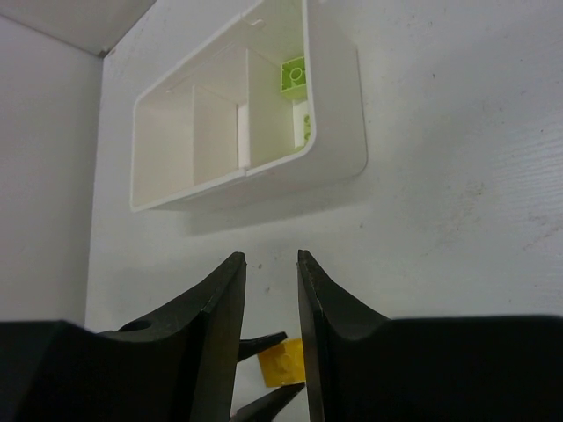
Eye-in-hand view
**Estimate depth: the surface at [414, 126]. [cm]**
27.1 cm

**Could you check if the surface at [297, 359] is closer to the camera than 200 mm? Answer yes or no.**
no

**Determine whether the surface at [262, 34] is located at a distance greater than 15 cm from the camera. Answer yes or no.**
yes

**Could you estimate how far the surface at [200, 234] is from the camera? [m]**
0.456 m

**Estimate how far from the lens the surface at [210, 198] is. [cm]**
33.7 cm

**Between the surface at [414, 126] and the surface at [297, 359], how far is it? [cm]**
20.0 cm

